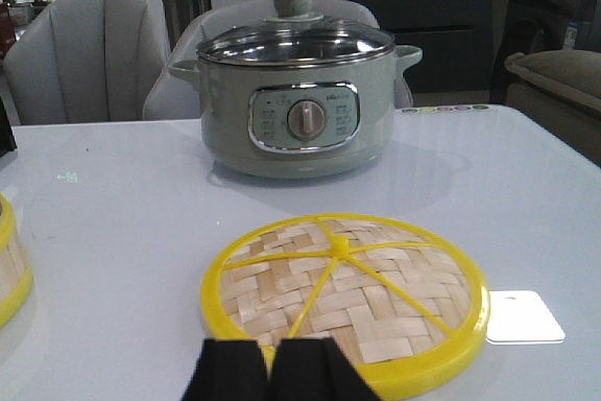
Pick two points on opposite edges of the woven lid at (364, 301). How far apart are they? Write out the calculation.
Actual size ≈ 21.4 cm
Edges: (220, 255), (483, 340)
Size in pixels = sqrt((483 - 220)^2 + (340 - 255)^2) = 276 px
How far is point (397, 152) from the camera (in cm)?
68.4
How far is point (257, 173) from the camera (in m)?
0.595
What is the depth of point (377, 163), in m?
0.654
